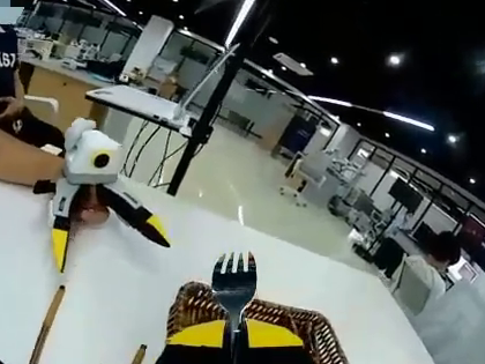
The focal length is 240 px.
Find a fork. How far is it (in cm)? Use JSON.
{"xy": [233, 286], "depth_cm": 13.3}
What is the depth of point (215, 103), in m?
0.664
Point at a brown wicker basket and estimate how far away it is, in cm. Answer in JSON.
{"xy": [194, 306], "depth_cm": 27.4}
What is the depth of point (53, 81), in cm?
133.7
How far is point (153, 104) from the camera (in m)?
0.626
